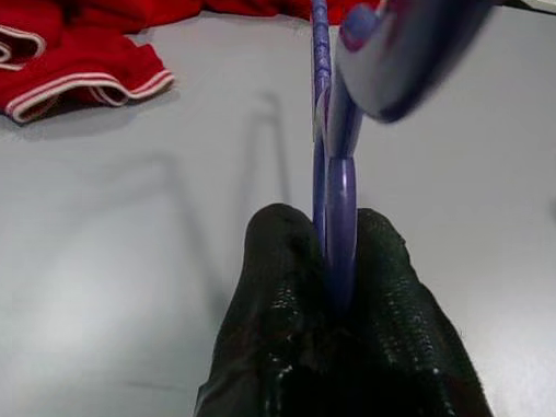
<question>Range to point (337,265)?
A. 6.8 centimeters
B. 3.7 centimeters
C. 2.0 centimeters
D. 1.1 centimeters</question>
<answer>A</answer>
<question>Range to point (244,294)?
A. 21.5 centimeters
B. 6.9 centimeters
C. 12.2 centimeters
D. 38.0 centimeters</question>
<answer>B</answer>
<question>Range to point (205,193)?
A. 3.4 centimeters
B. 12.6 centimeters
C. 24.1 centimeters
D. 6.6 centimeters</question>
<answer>C</answer>
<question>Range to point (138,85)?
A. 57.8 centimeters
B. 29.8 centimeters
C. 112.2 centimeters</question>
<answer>B</answer>
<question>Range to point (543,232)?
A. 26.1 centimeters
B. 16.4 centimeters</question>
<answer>A</answer>
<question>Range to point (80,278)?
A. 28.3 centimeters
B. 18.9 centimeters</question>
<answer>B</answer>
